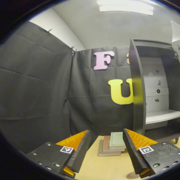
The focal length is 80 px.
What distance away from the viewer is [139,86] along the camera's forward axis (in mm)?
417

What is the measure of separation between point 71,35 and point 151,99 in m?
2.695

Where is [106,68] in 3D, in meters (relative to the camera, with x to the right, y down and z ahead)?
(0.217, -0.321, 1.012)

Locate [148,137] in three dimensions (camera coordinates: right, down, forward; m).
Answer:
(0.428, 0.431, 0.393)

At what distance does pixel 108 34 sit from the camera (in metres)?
1.960

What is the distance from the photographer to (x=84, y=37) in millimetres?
2281

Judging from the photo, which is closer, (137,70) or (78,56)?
(137,70)

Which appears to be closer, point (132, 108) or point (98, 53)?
point (132, 108)

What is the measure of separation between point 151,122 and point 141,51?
64.8 centimetres

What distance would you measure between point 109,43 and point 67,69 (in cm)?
227.4

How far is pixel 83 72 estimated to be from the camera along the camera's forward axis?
43.48 inches

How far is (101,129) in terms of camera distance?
33.31 inches

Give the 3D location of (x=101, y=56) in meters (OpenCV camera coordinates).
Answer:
(0.147, -0.578, 1.102)

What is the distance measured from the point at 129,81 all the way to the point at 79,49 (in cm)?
236.9

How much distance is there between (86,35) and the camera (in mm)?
2165

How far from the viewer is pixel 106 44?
252.6 centimetres

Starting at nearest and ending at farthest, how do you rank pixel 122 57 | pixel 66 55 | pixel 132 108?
pixel 132 108, pixel 122 57, pixel 66 55

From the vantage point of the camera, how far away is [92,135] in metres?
0.874

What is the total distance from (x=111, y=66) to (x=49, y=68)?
0.807m

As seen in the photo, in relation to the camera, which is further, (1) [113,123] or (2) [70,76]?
(2) [70,76]

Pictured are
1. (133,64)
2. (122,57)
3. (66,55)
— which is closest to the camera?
(133,64)

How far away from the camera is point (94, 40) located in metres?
2.398

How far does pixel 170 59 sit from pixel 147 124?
737 mm
